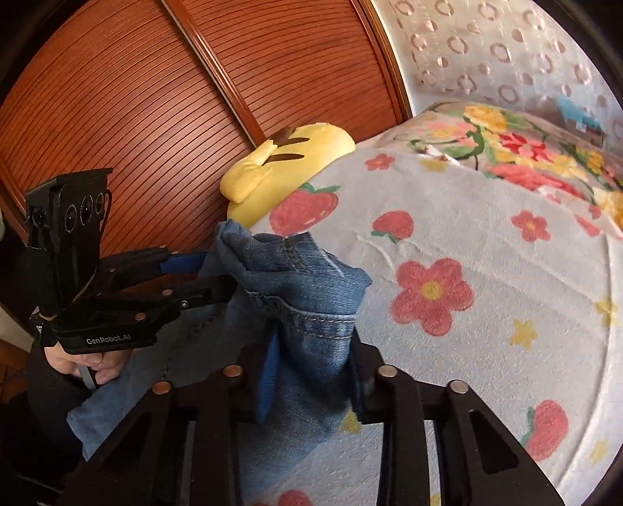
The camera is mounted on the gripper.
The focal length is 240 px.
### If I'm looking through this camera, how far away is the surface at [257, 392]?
6.7 centimeters

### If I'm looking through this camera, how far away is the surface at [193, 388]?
6.6 centimeters

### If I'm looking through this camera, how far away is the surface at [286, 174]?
48.0 centimeters

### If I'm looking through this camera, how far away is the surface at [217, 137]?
56.2 centimeters

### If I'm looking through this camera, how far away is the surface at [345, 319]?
9.1 centimeters

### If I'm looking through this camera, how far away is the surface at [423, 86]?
129.5 centimeters

